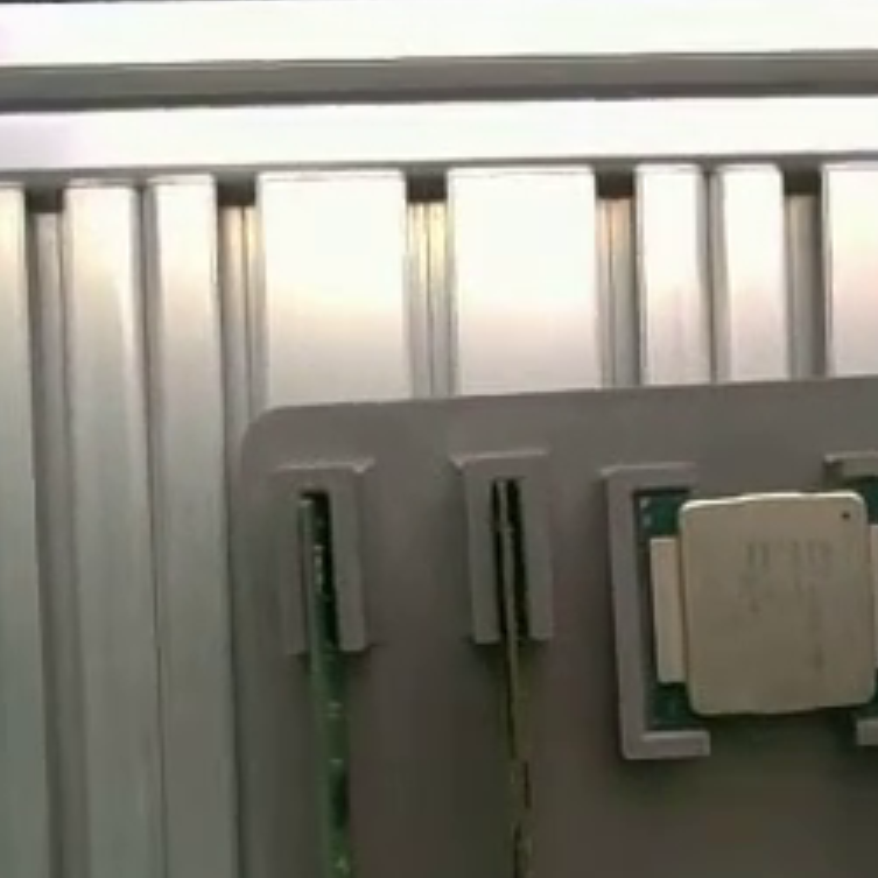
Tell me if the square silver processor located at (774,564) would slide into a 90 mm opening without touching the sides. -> Yes
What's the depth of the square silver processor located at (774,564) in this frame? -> 272 mm
